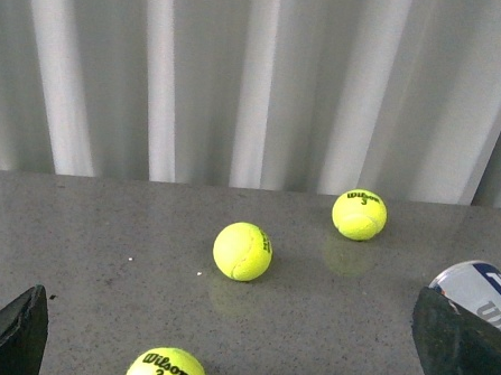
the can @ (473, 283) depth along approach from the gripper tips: 0.20m.
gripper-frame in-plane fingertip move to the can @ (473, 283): 0.22m to the right, 0.16m down.
